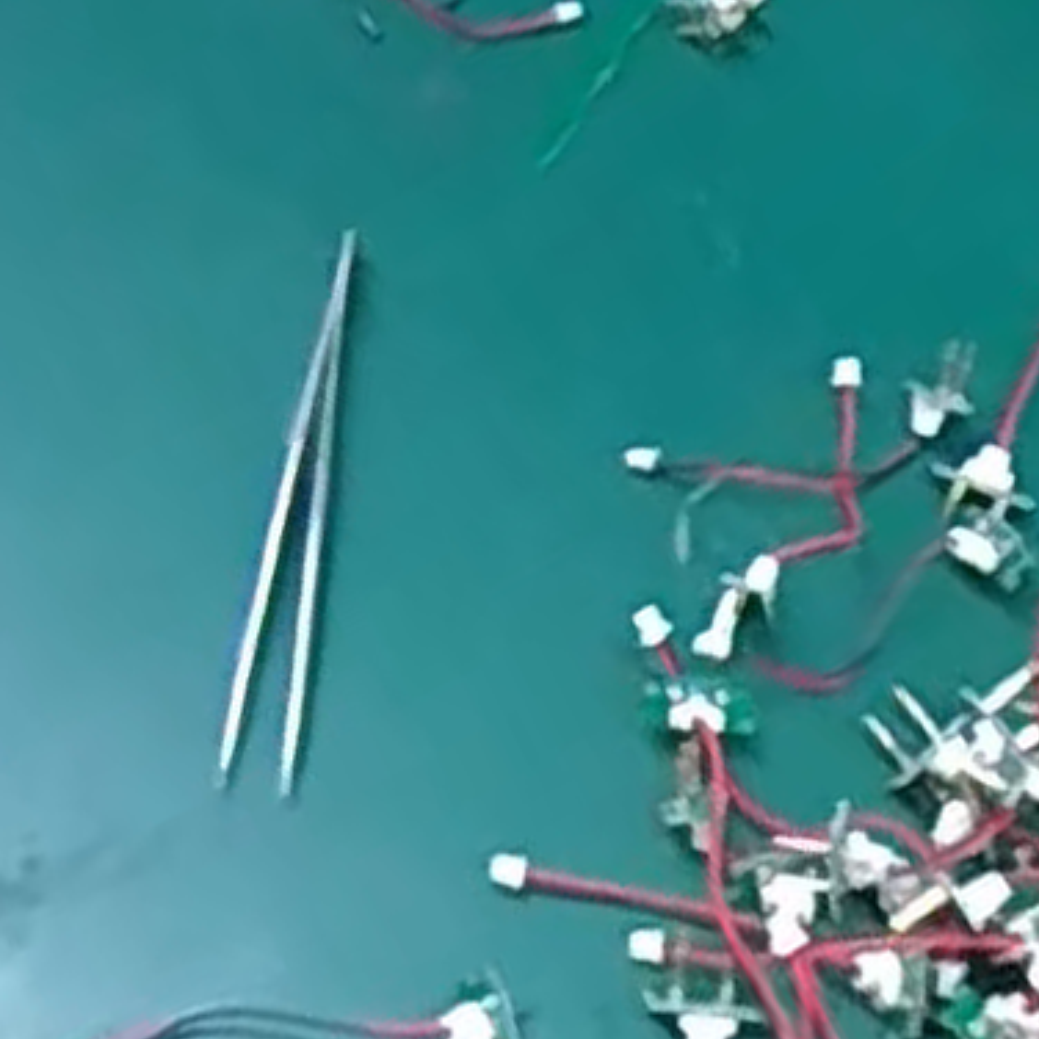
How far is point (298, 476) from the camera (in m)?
0.344
